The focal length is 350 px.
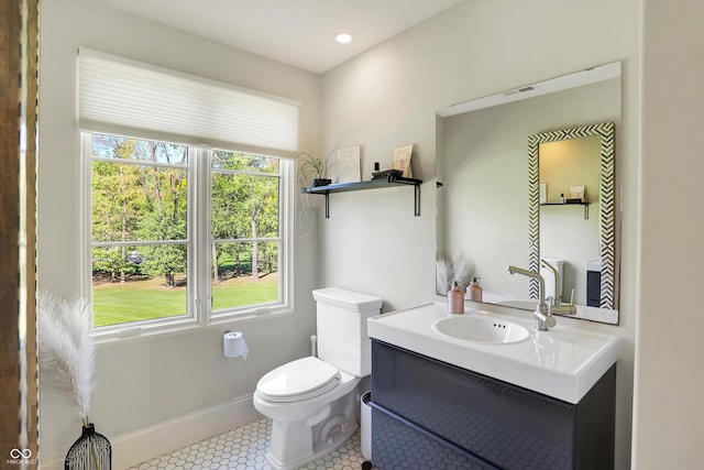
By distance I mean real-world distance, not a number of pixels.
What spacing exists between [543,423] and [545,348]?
0.27 m

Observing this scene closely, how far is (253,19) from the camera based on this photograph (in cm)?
212

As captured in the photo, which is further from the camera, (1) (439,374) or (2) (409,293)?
(2) (409,293)

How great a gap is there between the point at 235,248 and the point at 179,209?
1.52 feet

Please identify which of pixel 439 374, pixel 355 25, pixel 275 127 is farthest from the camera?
pixel 275 127

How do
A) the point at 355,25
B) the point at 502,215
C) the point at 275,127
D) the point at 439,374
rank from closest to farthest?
the point at 439,374 → the point at 502,215 → the point at 355,25 → the point at 275,127

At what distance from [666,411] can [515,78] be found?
63.2 inches

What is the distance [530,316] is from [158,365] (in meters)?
2.16

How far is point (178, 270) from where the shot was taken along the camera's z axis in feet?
7.80

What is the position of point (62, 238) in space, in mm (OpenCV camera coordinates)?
(-1553, 18, 1900)

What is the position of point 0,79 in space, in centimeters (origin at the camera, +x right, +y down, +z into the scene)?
(-32, -14, 32)

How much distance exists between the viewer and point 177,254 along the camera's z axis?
2365mm

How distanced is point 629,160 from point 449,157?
86 cm

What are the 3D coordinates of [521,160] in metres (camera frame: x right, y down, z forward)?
(0.85, -0.37, 1.77)

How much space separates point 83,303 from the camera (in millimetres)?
1913

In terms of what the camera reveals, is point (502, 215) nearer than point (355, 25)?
Yes

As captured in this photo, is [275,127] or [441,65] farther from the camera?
[275,127]

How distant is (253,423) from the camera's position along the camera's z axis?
2.54m

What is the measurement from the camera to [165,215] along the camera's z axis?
2311 mm

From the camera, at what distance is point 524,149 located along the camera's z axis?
177 centimetres

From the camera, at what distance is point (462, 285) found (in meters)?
2.01

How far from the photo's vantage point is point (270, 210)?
2771mm

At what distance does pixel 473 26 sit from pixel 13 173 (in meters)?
2.12
